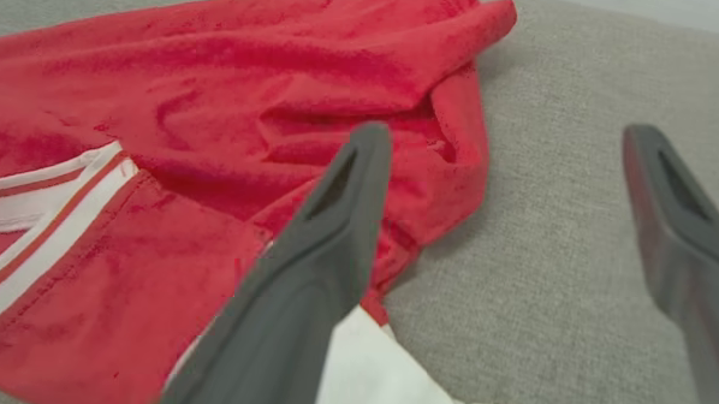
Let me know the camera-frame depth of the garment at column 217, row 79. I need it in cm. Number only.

32.8

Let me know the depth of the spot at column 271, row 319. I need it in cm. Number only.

7.7

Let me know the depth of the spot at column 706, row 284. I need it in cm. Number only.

7.1

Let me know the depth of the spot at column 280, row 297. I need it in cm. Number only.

7.9

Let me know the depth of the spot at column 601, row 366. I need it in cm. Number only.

21.9

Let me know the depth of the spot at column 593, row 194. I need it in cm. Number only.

26.7

